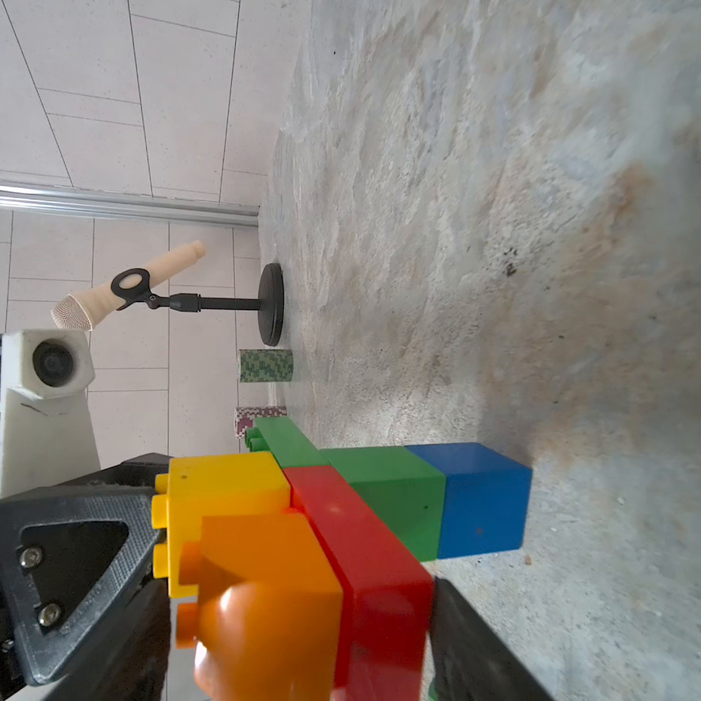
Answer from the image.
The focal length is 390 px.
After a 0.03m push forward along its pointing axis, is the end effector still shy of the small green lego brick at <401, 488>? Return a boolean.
True

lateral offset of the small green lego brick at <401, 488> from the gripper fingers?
About 38mm right, I think.

